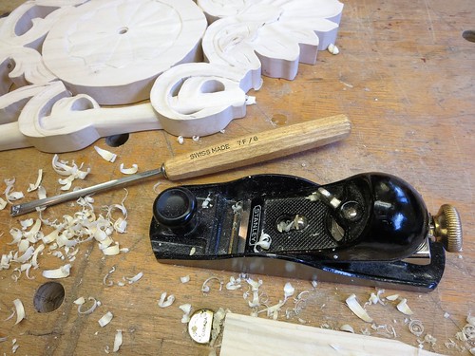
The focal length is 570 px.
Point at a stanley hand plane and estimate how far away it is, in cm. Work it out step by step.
Location: (307, 230)
Endpoints: (153, 221), (461, 238)
Apparent size = √((461 - 153)² + (238 - 221)²) = 308 px
True size ≈ 17.5 cm
Depth = focal length × true size / apparent size = 570 × 17.5 / 308 = 32.4 cm
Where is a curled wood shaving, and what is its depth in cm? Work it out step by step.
Location: (357, 309)
Endpoints: (348, 297), (370, 322)
Apparent size = √((370 - 348)² + (322 - 297)²) = 33 px
True size ≈ 1.9 cm
Depth = focal length × true size / apparent size = 570 × 1.9 / 33 = 32.8 cm
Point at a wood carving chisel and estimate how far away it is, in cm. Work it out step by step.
Location: (224, 155)
Endpoints: (10, 212), (350, 123)
Apparent size = √((350 - 10)² + (212 - 123)²) = 351 px
True size ≈ 22.3 cm
Depth = focal length × true size / apparent size = 570 × 22.3 / 351 = 36.2 cm
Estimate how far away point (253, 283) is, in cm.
33.4
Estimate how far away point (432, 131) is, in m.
0.39
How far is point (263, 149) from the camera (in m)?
0.36
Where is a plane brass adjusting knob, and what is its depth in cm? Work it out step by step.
Location: (447, 228)
Endpoints: (443, 205), (453, 252)
Apparent size = √((453 - 443)² + (252 - 205)²) = 48 px
True size ≈ 2.5 cm
Depth = focal length × true size / apparent size = 570 × 2.5 / 48 = 29.7 cm
